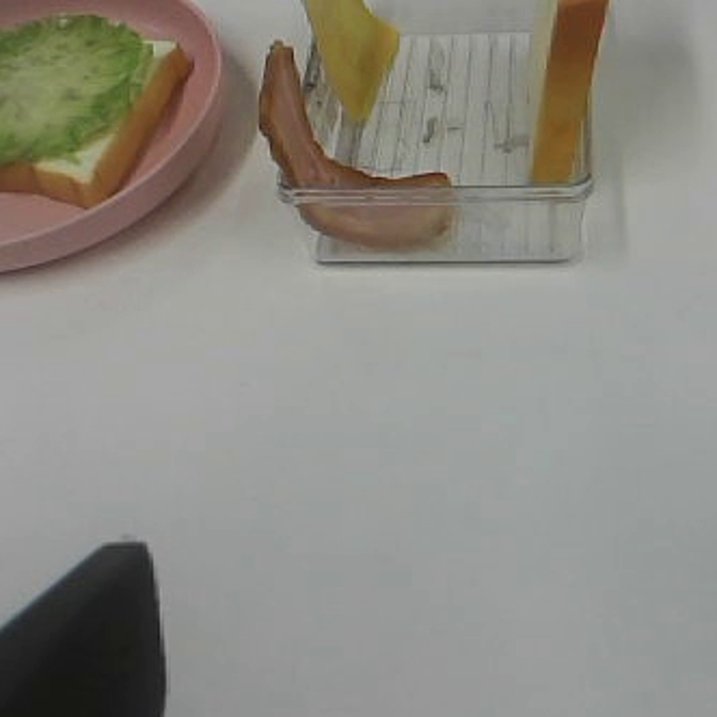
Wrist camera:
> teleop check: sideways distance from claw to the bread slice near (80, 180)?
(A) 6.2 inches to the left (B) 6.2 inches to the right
(A) 6.2 inches to the left
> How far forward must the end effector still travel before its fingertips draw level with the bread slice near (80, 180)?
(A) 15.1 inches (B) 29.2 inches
(A) 15.1 inches
